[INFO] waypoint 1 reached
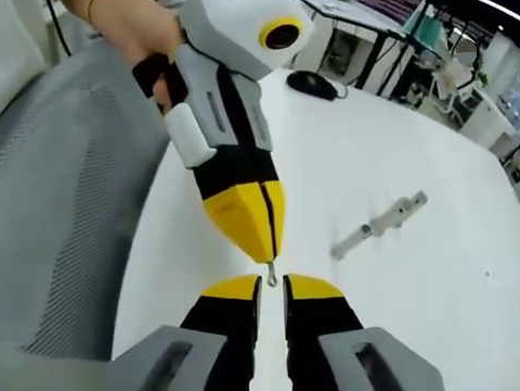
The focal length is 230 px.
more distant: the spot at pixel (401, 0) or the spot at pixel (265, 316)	spot at pixel (401, 0)
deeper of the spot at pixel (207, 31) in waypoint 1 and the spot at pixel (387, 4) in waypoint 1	spot at pixel (387, 4) in waypoint 1
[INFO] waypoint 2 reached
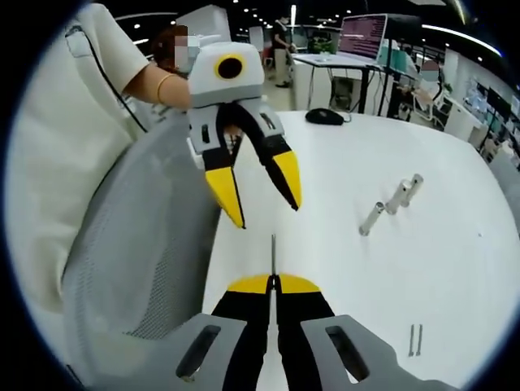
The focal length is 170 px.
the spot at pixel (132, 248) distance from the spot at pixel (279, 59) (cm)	379
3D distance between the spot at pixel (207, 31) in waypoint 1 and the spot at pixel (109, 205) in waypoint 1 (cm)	21
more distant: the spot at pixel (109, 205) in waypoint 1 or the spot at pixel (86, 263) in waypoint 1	spot at pixel (109, 205) in waypoint 1
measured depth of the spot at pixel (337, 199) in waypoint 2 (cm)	27
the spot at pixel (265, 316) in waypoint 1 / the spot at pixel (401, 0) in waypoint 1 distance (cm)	78
